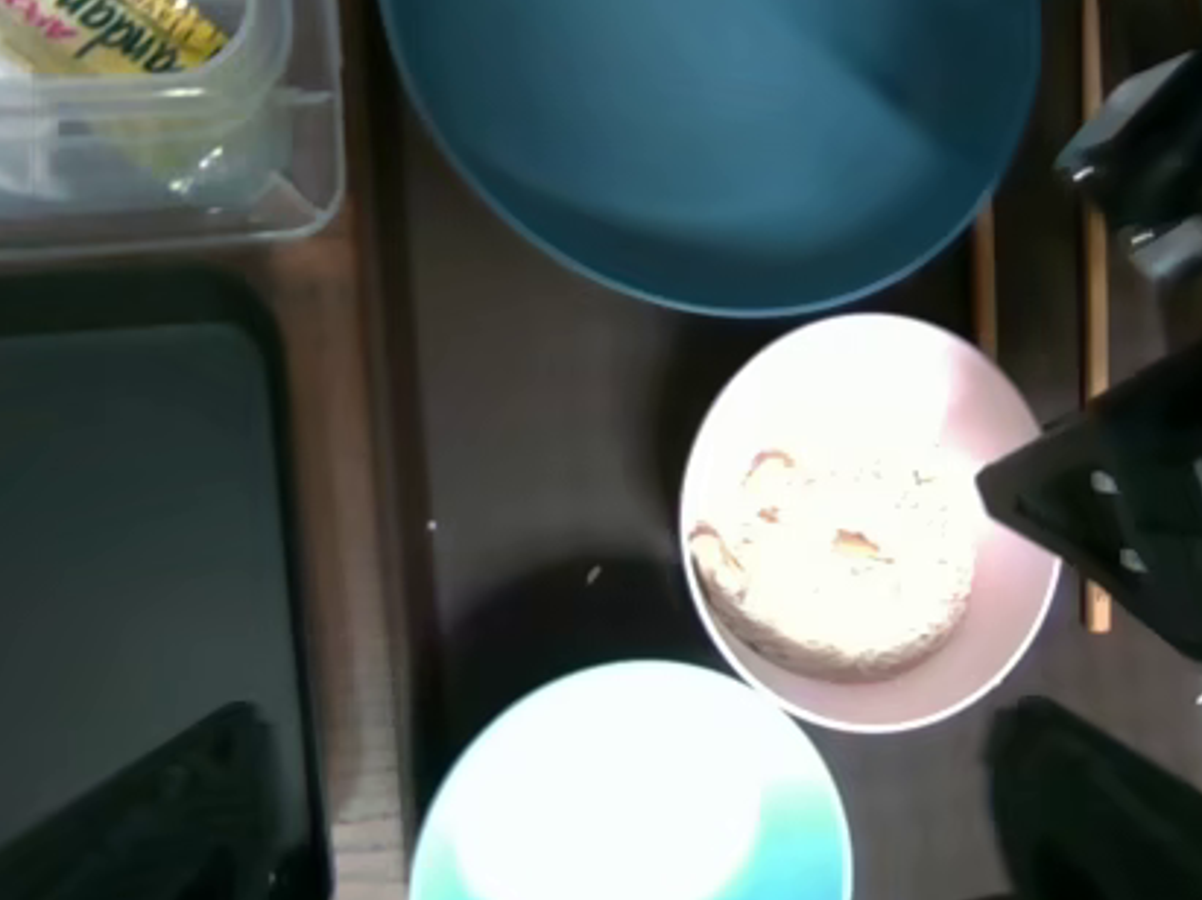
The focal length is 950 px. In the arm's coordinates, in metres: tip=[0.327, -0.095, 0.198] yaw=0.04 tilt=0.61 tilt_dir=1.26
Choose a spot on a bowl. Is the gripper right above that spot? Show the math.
Bowl: at (636, 816)
Spot straight below the gripper: (469, 594)
Error right in the picture: about 0.052 m
Error up in the picture: about -0.068 m
Picture right, in the arm's axes = (cos(yaw), sin(yaw)) = (cos(0.04), sin(0.04)) = (0.999, 0.040)
Picture up, in the arm's axes = (-sin(yaw), cos(yaw)) = (-0.040, 0.999)
Move = error right * picture right + error up * picture up = 0.052 * (0.999, 0.040) + (-0.068) * (-0.040, 0.999) = (0.055, -0.066) m
Target = tip + move = (0.327, -0.095) + (0.055, -0.066) = (0.382, -0.161) m
Length of the move = sqrt(0.055^2 + (-0.066)^2) = 0.086 m
Lined up (within 0.02 m)? 0.086 >= 0.02, so no
